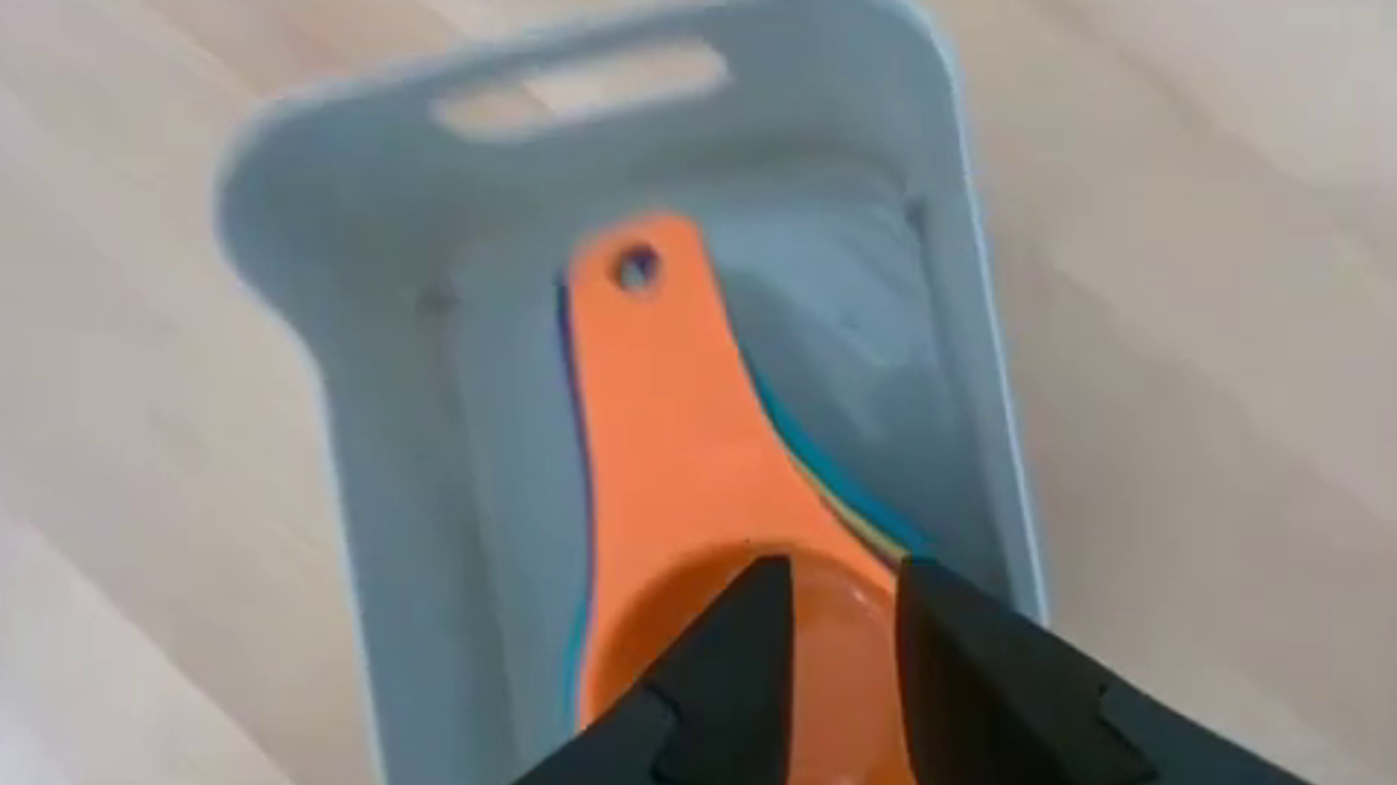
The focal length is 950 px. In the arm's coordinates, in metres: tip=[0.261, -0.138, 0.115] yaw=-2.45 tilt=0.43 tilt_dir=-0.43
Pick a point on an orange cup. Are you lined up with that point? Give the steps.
Orange cup: pixel (672, 468)
Spot straight below the gripper: (894, 550)
Error right in the picture ≈ -0.041 m
Error up in the picture ≈ 0.015 m
Picture right, in the arm's axes = (cos(yaw), sin(yaw)) = (cos(-2.45), sin(-2.45)) = (-0.770, -0.638)
Picture up, in the arm's axes = (-sin(yaw), cos(yaw)) = (0.638, -0.770)
Move = error right × picture right + error up × picture up = -0.041 × (-0.770, -0.638) + 0.015 × (0.638, -0.770) = (0.041, 0.015) m
Goal = tip + move = (0.261, -0.138) + (0.041, 0.015) = (0.302, -0.123) m
Length of the move = √(0.041² + 0.015²) = 0.044 m
Lined up (within 0.02 m)? 0.044 ≥ 0.02, so no
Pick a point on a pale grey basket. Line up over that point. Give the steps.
Pale grey basket: pixel (322, 345)
Spot straight below the gripper: (894, 550)
Error right in the picture ≈ -0.118 m
Error up in the picture ≈ 0.039 m
Picture right, in the arm's axes = (cos(yaw), sin(yaw)) = (cos(-2.45), sin(-2.45)) = (-0.770, -0.638)
Picture up, in the arm's axes = (-sin(yaw), cos(yaw)) = (0.638, -0.770)
Move = error right × picture right + error up × picture up = -0.118 × (-0.770, -0.638) + 0.039 × (0.638, -0.770) = (0.116, 0.045) m
Goal = tip + move = (0.261, -0.138) + (0.116, 0.045) = (0.377, -0.093) m
Length of the move = √(0.116² + 0.045²) = 0.124 m
Already lined up (within 0.02 m)? 0.124 ≥ 0.02, so no
